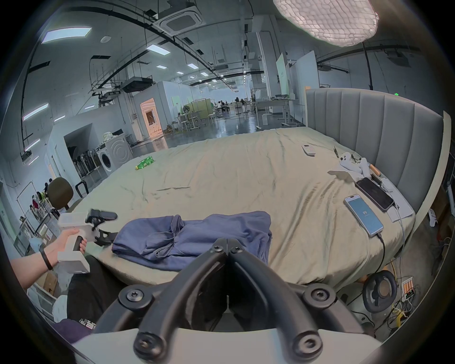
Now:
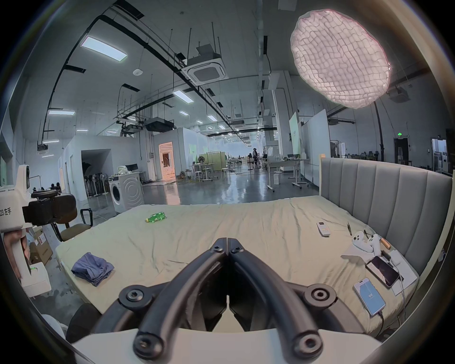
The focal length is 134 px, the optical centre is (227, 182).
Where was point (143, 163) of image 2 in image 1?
[127, 126]
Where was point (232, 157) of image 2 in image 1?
[219, 104]
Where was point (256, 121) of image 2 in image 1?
[241, 66]
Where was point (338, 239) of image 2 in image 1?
[324, 159]
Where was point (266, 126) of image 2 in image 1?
[252, 70]
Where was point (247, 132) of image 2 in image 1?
[233, 77]
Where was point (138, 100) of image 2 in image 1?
[110, 66]
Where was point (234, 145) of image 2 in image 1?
[220, 92]
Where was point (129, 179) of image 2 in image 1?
[115, 143]
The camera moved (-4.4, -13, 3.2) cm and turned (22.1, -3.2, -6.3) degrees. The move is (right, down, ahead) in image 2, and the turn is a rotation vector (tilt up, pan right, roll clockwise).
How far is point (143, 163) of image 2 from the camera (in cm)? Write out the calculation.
In image 1: (127, 126)
Lens distortion: too large to triangulate
Depth ≈ 693.8 cm
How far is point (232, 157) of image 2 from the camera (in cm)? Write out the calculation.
In image 1: (219, 104)
Lens distortion: too large to triangulate
Depth ≈ 773.1 cm
